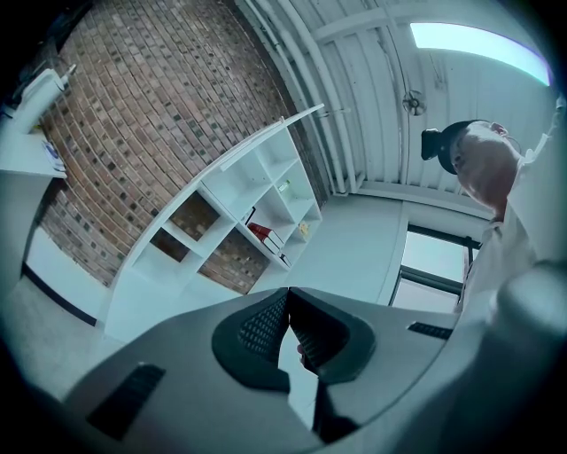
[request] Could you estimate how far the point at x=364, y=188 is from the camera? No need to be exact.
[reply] Roughly 167 centimeters
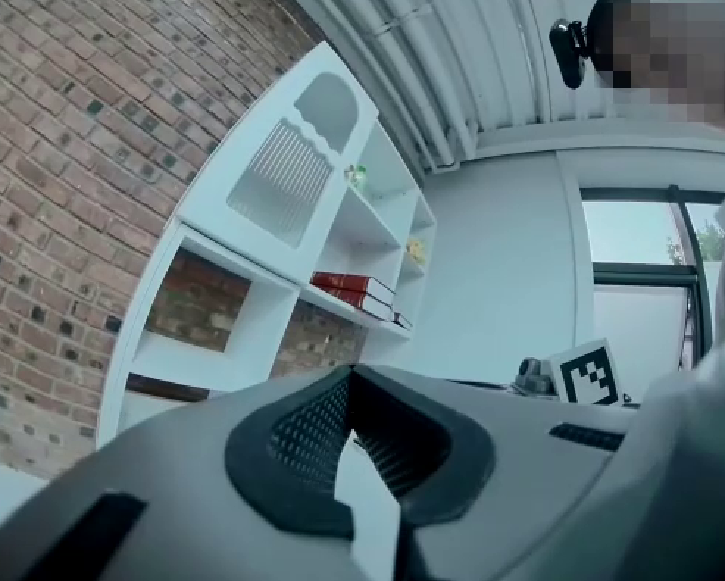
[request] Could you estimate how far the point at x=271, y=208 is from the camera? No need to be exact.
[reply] Roughly 40 centimeters
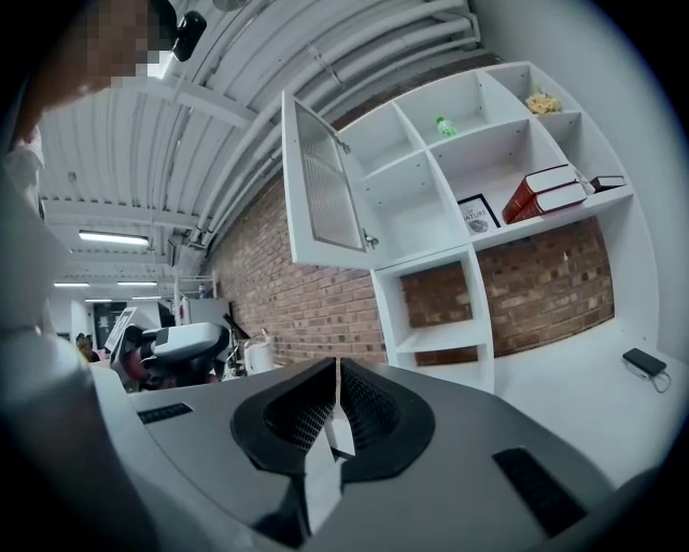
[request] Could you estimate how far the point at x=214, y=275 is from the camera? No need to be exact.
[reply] Roughly 226 centimeters
